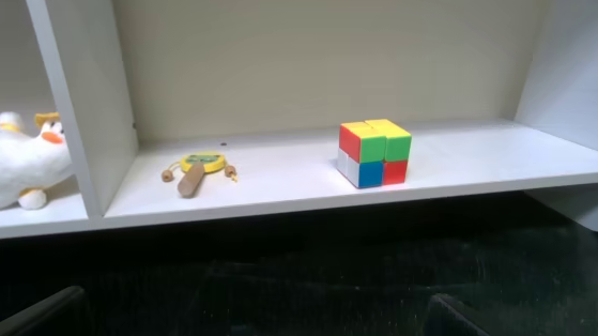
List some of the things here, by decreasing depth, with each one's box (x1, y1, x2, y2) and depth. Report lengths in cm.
wooden rattle drum toy: [162, 152, 237, 198]; 37.5 cm
colorful cube puzzle: [337, 120, 412, 188]; 31.8 cm

